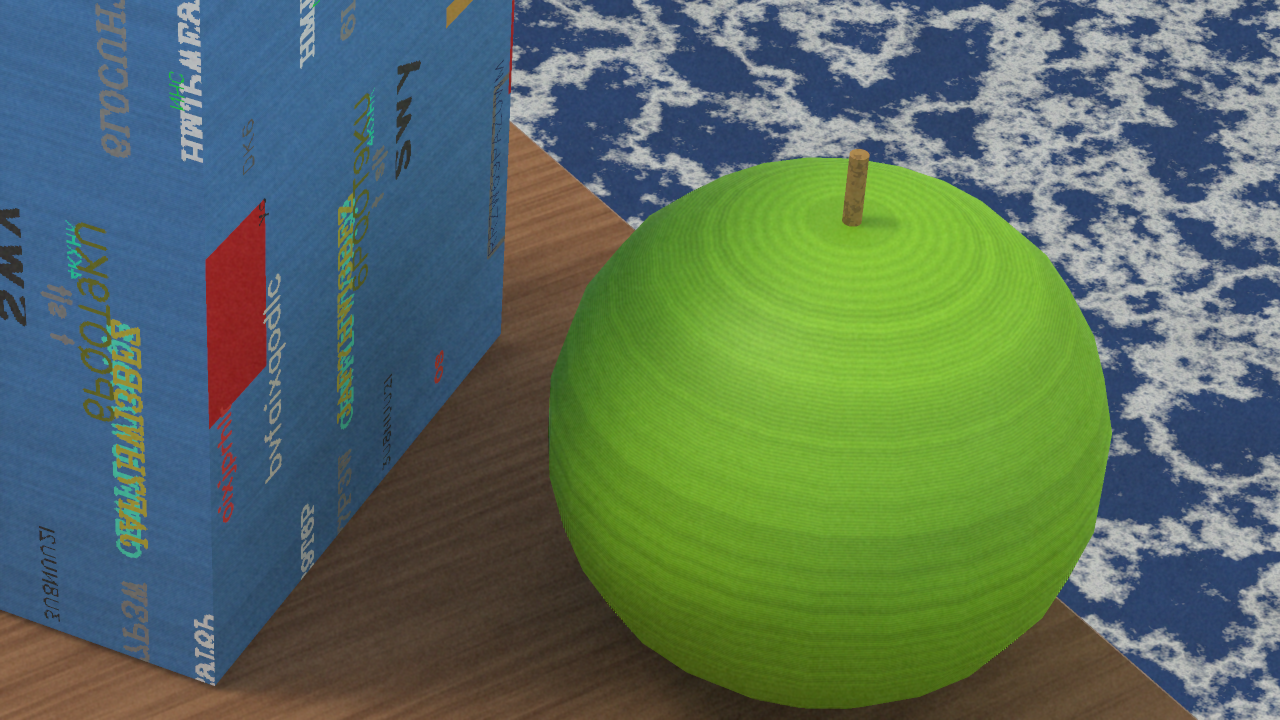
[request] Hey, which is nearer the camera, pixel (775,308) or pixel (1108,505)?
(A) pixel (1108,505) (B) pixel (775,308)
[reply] (B) pixel (775,308)
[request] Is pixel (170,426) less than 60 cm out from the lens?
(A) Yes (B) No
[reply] (A) Yes
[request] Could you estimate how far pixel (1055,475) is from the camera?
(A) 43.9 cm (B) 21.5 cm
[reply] (A) 43.9 cm
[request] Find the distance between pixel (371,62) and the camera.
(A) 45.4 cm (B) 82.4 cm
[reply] (A) 45.4 cm
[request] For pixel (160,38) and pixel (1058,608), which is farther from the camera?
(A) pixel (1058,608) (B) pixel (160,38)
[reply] (A) pixel (1058,608)
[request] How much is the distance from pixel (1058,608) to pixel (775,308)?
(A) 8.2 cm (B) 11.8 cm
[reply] (A) 8.2 cm
